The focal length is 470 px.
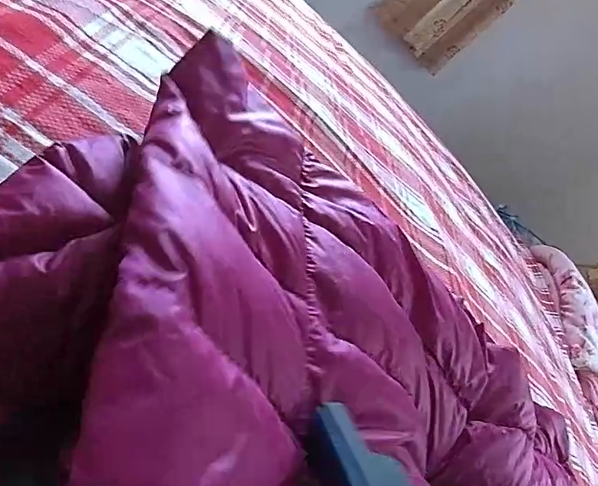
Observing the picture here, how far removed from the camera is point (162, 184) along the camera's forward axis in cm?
9.7

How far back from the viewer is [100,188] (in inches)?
3.86

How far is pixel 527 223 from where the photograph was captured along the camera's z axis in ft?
7.524

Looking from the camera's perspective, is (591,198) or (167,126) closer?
(167,126)

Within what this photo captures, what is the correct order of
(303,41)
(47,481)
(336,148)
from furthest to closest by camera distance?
(303,41) → (336,148) → (47,481)

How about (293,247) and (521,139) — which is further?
(521,139)

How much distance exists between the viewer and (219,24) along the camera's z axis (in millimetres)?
415

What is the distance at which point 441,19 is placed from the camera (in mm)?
1732

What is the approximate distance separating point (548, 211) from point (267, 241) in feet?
8.210

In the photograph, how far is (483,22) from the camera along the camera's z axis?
68.11 inches

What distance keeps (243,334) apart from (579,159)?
249.0 centimetres

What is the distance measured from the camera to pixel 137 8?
297 mm

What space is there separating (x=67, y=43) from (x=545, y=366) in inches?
32.43

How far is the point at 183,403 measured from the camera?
7.8 centimetres

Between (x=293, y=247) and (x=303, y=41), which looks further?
(x=303, y=41)

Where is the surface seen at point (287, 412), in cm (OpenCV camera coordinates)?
(-0.2, 3.7, 10.0)

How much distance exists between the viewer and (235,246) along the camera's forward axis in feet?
0.336

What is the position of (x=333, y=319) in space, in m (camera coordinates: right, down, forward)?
(0.010, 0.020, 0.127)

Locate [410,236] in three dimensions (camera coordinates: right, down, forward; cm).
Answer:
(11.3, -0.8, 46.8)

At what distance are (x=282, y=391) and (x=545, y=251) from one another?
1.582 meters

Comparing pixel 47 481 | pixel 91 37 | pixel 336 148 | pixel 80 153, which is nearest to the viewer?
pixel 47 481

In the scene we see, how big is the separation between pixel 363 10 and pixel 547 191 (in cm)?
126.0

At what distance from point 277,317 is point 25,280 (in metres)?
0.054
